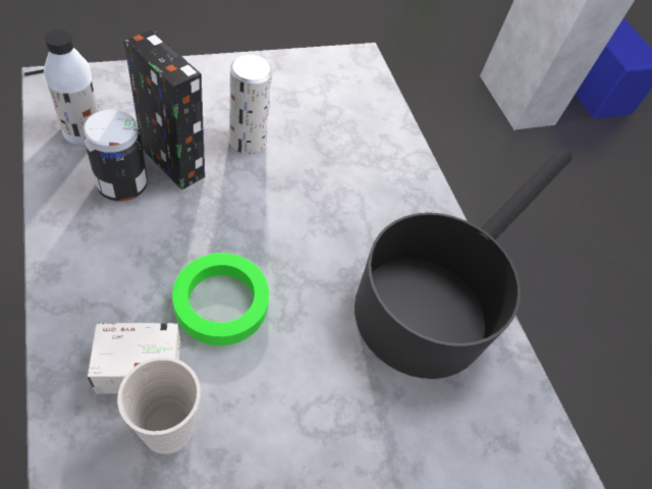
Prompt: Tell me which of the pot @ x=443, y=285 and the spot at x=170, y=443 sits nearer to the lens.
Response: spot at x=170, y=443

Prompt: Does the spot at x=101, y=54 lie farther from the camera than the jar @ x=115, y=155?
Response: yes

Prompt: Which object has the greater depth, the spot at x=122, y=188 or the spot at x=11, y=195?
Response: spot at x=11, y=195

